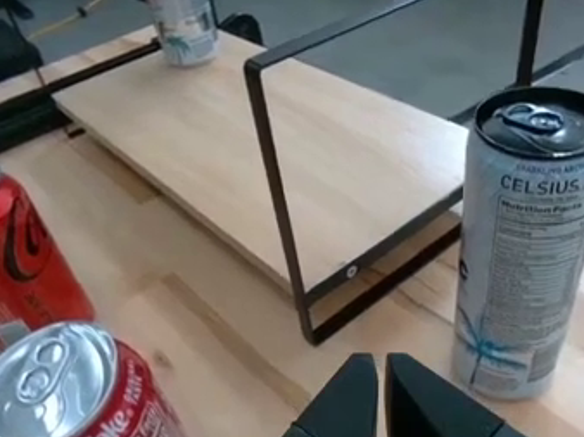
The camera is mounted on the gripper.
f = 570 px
1. With x counting up from the image's left edge, would assigning the red cola can near [71, 425]'s x to the slim can near [543, 126] by mistake give an x that is too large or too small?
(A) too small (B) too large
A
2. If the red cola can near [71, 425] and the slim can near [543, 126] swapped places, on which side of the slim can near [543, 126] would the red cola can near [71, 425] then be in the image, right or left?
(A) right (B) left
A
